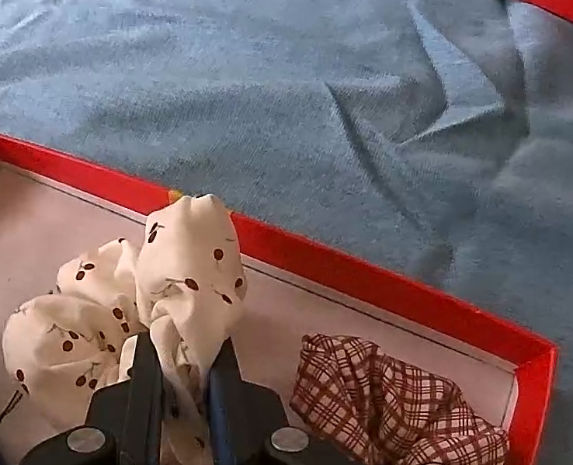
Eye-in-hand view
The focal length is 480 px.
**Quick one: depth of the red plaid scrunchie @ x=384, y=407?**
12.8 cm

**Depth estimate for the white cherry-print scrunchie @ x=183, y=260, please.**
11.1 cm

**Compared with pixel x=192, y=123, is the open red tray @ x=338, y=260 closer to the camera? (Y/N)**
Y

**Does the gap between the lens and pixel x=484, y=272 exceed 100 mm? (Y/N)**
Y

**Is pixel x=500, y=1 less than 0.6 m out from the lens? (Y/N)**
Y

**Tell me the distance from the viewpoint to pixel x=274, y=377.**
15.4 cm

